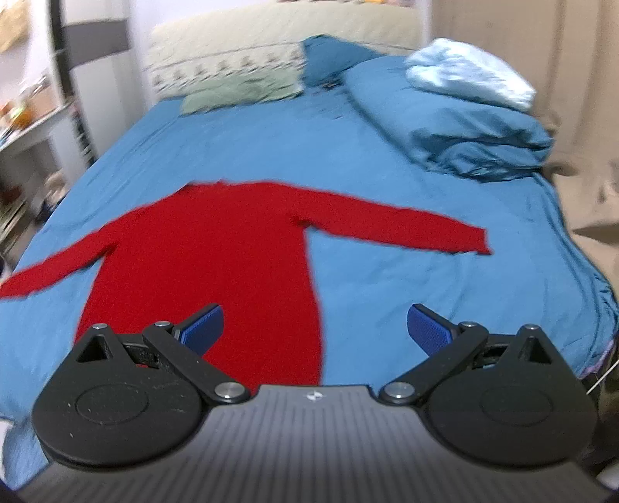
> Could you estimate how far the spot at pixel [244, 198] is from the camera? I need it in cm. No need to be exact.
70 cm
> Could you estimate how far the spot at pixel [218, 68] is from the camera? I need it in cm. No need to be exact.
149 cm
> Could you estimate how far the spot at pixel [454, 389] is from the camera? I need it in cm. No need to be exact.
5 cm
